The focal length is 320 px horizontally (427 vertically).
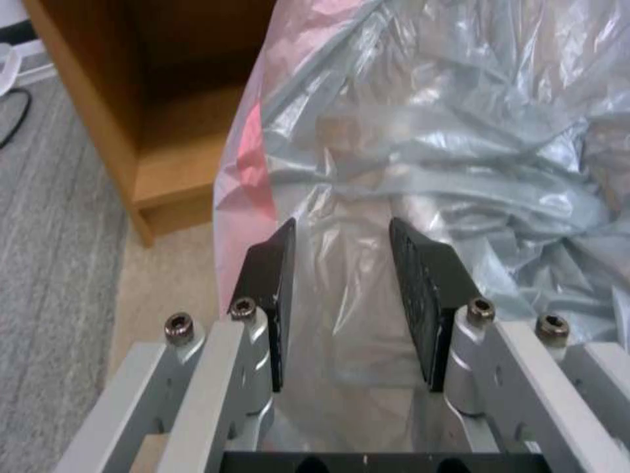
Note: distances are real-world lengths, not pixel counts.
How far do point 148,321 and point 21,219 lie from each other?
11.83 inches

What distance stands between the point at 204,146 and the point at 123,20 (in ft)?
0.701

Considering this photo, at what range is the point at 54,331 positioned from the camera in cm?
41.9

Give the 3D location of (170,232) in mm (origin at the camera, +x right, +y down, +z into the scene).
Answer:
(-224, -4, 497)

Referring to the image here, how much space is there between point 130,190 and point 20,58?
24.36 inches

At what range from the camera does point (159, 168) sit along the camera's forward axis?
47.1 centimetres

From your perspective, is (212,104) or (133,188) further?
(212,104)

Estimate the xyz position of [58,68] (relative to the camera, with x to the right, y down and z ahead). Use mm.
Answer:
(-261, -128, 323)

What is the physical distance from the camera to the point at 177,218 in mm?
486

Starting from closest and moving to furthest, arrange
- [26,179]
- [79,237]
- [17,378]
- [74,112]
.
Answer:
[17,378]
[79,237]
[26,179]
[74,112]

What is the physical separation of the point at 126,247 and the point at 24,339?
14.6cm

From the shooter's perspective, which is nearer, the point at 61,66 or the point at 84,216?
the point at 61,66

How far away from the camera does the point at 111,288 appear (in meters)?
0.451

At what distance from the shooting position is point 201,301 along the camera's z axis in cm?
43.7

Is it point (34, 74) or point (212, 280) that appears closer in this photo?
point (212, 280)

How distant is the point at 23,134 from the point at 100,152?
1.380 feet

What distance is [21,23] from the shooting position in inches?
31.15

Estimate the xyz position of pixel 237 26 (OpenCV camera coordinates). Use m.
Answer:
(-0.151, -0.308, 0.626)

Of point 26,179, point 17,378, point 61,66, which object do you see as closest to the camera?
point 61,66

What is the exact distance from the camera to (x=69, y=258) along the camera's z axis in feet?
1.576

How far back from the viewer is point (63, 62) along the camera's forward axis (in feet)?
1.063

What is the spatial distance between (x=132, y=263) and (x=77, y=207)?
0.519 feet

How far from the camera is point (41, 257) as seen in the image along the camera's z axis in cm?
48.2
